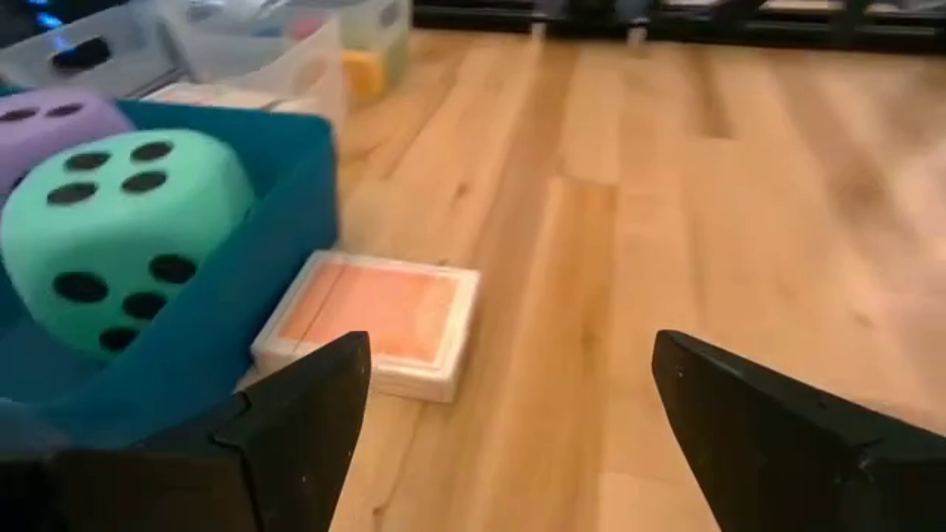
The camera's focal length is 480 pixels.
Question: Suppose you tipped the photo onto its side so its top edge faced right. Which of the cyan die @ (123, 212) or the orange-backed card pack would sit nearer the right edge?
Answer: the cyan die

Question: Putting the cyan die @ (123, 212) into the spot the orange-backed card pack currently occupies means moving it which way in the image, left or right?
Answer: right

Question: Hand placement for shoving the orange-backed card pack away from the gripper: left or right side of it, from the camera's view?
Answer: right

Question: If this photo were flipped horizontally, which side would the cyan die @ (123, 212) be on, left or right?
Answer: right

